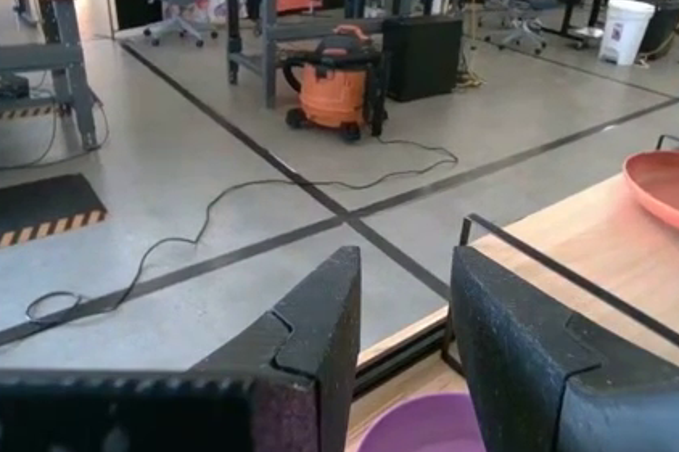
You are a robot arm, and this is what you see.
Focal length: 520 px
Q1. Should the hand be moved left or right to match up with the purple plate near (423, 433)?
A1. Right.

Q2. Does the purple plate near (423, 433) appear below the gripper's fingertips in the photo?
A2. Yes.

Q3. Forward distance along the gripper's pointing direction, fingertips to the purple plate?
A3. Approximately 10.1 inches.

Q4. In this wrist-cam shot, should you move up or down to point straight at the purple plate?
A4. Down.

